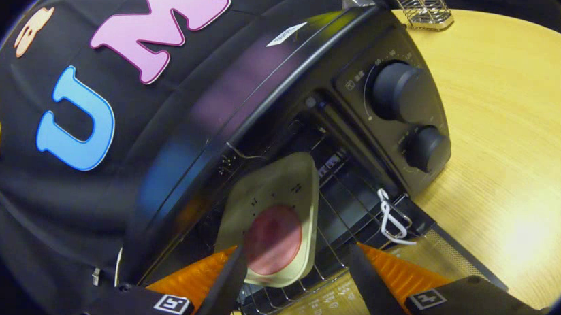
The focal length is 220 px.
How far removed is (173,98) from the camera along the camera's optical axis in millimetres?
569

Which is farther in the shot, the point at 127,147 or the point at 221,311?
the point at 127,147

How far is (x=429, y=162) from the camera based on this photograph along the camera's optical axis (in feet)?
0.44

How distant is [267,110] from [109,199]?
0.77 meters

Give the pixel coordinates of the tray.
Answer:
[276, 180]

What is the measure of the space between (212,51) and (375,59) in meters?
0.59

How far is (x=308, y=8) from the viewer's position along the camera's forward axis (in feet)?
1.90

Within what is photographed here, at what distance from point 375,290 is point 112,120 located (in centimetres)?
73.0

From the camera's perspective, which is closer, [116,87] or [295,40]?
[295,40]

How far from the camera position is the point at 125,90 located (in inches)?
19.92

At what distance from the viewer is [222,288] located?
0.09 m

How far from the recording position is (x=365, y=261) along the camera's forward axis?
110 millimetres

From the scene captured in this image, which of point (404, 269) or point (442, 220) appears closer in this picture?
point (404, 269)

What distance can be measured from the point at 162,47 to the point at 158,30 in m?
0.07

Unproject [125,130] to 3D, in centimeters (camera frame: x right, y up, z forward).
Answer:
(-46.4, 9.4, 54.6)

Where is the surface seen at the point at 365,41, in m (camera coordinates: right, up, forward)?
(0.040, 0.065, 0.089)

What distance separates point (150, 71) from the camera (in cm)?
51.4

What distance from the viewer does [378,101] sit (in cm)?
10.6
